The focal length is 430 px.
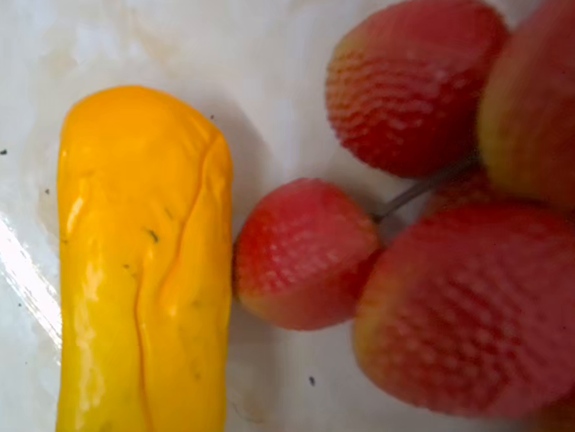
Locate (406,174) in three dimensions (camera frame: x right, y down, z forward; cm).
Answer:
(2.5, -0.8, 11.1)

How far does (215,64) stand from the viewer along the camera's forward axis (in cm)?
13.6

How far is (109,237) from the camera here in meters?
0.086

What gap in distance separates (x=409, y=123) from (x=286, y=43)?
55 mm

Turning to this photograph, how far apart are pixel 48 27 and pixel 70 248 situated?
8.1 centimetres

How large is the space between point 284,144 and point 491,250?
0.070 metres

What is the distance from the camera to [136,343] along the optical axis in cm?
8.6

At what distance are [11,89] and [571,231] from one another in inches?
5.62

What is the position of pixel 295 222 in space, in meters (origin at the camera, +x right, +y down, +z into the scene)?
(0.001, 0.002, 0.102)

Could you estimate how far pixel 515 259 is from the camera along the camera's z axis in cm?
8.0

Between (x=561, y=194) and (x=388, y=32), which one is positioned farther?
(x=388, y=32)

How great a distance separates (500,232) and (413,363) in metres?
0.024

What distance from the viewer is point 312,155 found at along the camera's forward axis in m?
0.138

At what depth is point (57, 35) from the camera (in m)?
0.128

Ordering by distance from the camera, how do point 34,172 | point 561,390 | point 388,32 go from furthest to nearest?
point 34,172, point 388,32, point 561,390

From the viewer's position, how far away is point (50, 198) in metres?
0.124

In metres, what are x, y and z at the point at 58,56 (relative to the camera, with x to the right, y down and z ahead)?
(-0.072, -0.048, 0.128)

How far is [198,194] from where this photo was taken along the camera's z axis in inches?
3.83

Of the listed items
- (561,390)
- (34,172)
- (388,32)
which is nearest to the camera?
(561,390)

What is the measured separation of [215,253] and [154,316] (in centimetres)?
2.0

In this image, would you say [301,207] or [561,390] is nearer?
[561,390]

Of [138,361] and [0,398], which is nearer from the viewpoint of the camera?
[138,361]

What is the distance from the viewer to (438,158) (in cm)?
10.5
